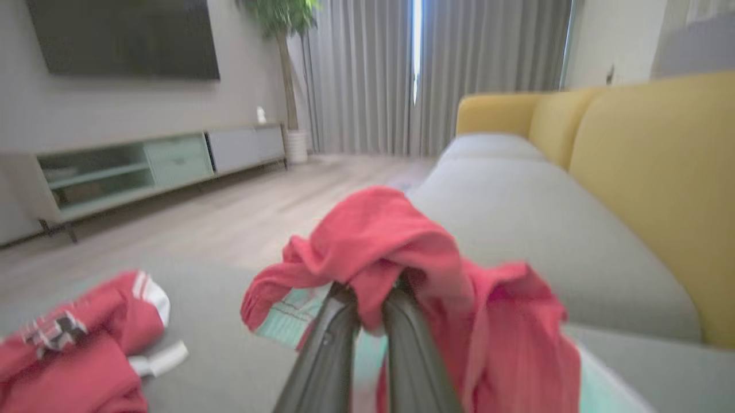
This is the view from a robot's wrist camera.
From where the picture was taken, point (474,158) is about 1.31 m away.
The extra depth of point (325,168) over point (205,104) is 0.61 m.
Seen from the camera, point (656,280) lies at a depth of 0.44 m.
Point (328,102) is at a depth of 3.66 m.
Between point (498,66) and point (189,135), the object deeper in the scene is point (498,66).
Point (656,280) and point (474,158) sit about 0.96 m from each other.
Going straight from point (205,104) to point (498,66) covers 2.87 m.
Straight-line distance, point (189,135) to point (328,102): 2.08 m.
